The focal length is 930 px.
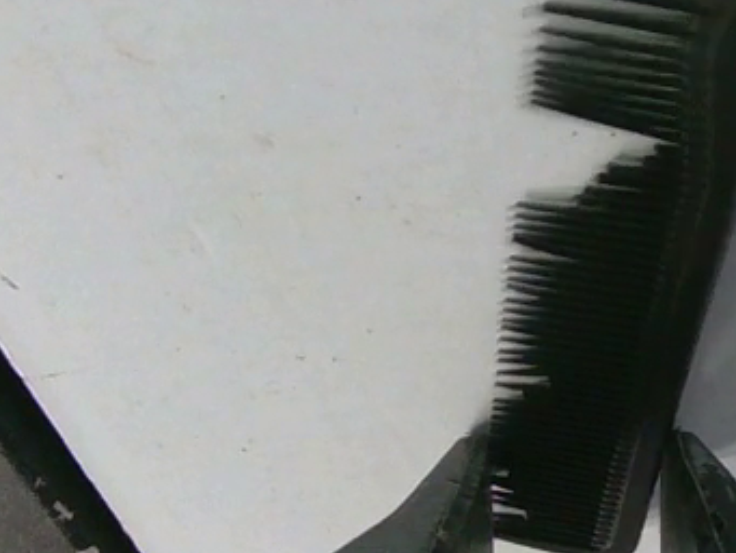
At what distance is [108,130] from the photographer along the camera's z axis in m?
0.12

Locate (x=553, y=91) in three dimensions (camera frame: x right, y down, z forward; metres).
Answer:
(0.022, -0.021, 0.107)

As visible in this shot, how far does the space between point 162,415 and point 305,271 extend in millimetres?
39

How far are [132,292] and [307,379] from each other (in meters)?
0.03

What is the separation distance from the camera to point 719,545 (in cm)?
8.7

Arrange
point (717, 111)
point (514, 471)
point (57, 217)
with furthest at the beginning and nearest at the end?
point (514, 471) → point (57, 217) → point (717, 111)

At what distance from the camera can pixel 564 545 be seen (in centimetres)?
15.6

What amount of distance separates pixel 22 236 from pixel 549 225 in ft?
0.22

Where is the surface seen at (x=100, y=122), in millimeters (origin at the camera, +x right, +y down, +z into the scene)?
(-30, -18, 119)

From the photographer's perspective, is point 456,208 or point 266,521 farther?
point 266,521

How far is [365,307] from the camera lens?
132 mm

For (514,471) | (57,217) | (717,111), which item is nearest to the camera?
(717,111)

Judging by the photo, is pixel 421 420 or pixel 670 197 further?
pixel 421 420

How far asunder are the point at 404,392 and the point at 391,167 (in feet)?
0.13

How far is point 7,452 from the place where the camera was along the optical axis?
158 mm

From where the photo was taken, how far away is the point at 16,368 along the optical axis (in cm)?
14.8

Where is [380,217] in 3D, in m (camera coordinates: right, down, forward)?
(0.002, -0.007, 0.122)

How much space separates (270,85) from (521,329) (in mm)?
47

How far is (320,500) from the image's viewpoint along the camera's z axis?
0.16m

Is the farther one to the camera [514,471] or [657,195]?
[514,471]

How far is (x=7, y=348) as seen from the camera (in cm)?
14.5

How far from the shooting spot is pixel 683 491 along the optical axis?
0.341 feet

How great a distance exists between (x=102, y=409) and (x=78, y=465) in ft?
0.05
